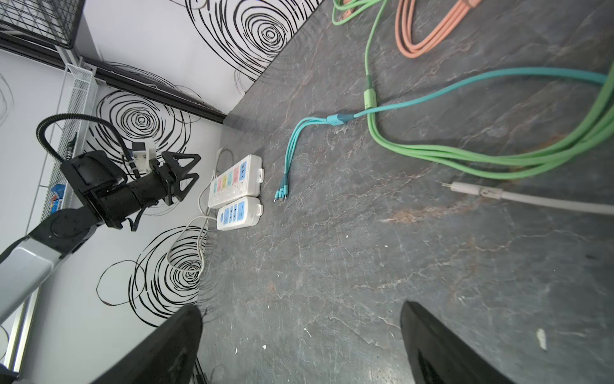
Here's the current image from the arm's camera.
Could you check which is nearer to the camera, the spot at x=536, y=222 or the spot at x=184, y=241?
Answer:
the spot at x=536, y=222
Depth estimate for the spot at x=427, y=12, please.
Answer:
196 mm
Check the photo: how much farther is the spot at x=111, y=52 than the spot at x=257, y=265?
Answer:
227 mm
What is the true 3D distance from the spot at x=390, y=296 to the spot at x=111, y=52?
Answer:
885 mm
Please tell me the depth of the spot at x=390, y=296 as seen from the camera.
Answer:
182 mm
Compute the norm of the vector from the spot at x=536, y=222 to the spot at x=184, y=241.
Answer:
847 mm
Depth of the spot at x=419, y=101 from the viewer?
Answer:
189 mm
